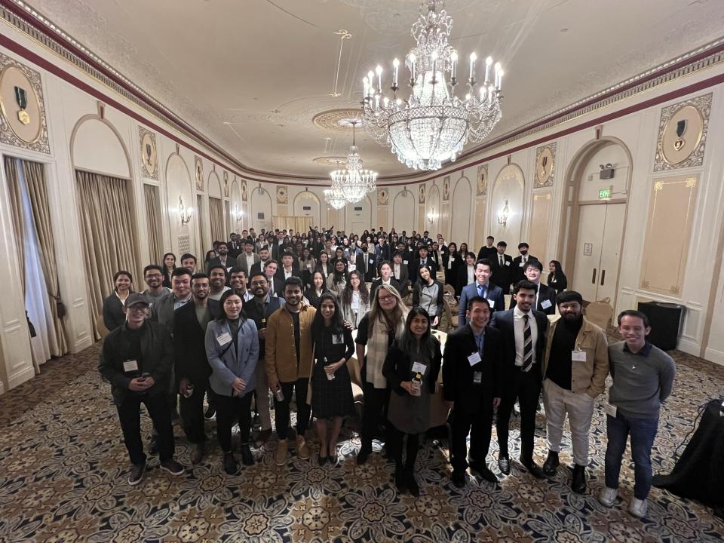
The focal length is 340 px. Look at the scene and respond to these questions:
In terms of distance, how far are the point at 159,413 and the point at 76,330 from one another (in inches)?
140

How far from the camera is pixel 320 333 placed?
9.25 ft

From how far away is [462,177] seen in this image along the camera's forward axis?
43.1 feet

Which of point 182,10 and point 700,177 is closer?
point 182,10

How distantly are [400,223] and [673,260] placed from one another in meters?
15.1

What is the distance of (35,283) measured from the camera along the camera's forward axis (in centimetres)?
462

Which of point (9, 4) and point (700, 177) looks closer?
point (9, 4)

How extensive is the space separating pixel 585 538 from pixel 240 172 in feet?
55.7

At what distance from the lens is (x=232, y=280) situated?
3729mm

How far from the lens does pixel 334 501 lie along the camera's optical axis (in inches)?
103

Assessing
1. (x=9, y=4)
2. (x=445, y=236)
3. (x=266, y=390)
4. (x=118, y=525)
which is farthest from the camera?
(x=445, y=236)

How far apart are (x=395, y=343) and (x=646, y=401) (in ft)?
5.65

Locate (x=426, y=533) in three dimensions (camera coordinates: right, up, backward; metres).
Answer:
(0.45, -1.81, -2.35)

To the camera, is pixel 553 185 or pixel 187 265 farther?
pixel 553 185

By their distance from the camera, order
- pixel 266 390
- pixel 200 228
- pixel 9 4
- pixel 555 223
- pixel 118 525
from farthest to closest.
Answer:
1. pixel 200 228
2. pixel 555 223
3. pixel 9 4
4. pixel 266 390
5. pixel 118 525

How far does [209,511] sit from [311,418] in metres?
1.30

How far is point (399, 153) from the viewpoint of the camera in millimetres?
4422

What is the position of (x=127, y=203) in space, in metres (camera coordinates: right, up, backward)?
(-4.53, 1.32, -6.59)

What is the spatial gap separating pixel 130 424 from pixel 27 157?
3877 millimetres

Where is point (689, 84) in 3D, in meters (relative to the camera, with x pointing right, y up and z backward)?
(5.05, 2.89, -5.25)

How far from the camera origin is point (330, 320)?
2832mm

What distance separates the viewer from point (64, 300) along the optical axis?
494 cm

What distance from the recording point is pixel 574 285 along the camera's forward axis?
26.7 feet
